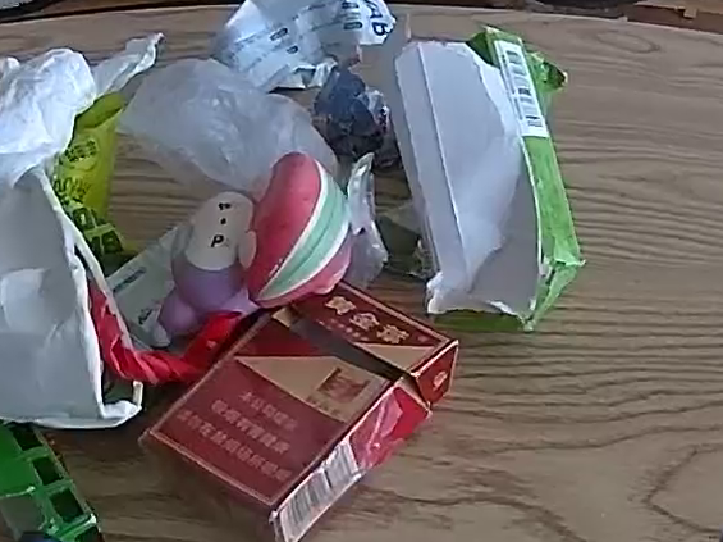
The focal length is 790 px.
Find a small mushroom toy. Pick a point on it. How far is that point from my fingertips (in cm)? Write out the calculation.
Where the fingertips would meet: at (400, 535), depth ~ 12.9 cm
Small mushroom toy: at (265, 237), depth ~ 24.8 cm
Ahead = object depth - fingertip depth = 24.8 - 12.9 = 11.9 cm
Right of the fingertips ~ -4.2 cm
Down from the fingertips ~ -6.2 cm
Total distance = sqrt(ahead**2 + right**2 + down**2) = sqrt(11.9**2 + (-4.2)**2 + (-6.2)**2) = 14.1 cm
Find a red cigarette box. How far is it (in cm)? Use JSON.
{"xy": [303, 410], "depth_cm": 23.8}
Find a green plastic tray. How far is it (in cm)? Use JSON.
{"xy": [35, 481], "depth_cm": 20.8}
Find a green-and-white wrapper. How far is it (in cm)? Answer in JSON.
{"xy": [495, 180], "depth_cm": 28.2}
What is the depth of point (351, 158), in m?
0.333
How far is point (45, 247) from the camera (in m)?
0.214
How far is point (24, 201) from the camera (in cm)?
23.0
